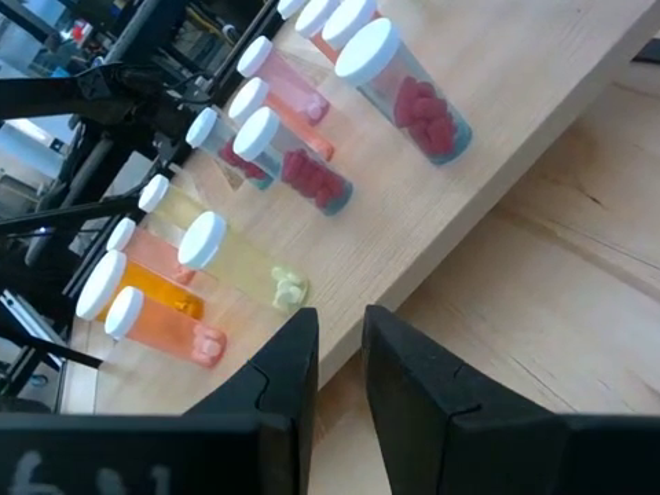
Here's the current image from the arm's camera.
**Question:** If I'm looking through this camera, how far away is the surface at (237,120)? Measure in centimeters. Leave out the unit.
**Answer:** 24.0

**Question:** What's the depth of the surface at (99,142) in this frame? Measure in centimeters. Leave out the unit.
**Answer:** 98.0

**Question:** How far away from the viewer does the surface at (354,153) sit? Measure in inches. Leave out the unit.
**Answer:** 10.3

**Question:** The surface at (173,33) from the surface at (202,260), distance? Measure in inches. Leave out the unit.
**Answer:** 40.2

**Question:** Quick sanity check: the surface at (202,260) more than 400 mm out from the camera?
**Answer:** no

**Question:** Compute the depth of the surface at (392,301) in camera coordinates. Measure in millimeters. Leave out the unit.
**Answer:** 194

